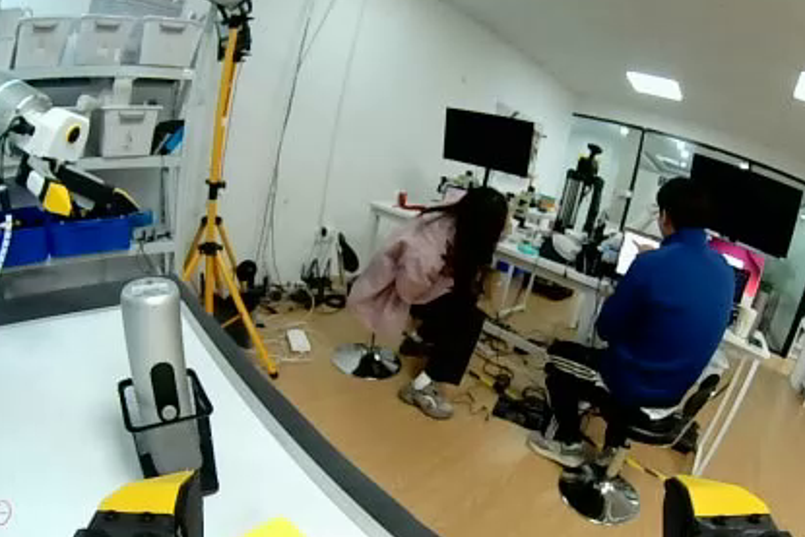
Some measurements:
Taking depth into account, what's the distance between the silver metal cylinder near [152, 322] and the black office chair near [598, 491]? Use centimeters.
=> 164.1 cm.
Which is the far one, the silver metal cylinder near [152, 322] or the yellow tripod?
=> The yellow tripod.
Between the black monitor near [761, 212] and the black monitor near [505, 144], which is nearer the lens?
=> The black monitor near [761, 212].
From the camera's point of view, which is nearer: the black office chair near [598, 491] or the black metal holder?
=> The black metal holder.
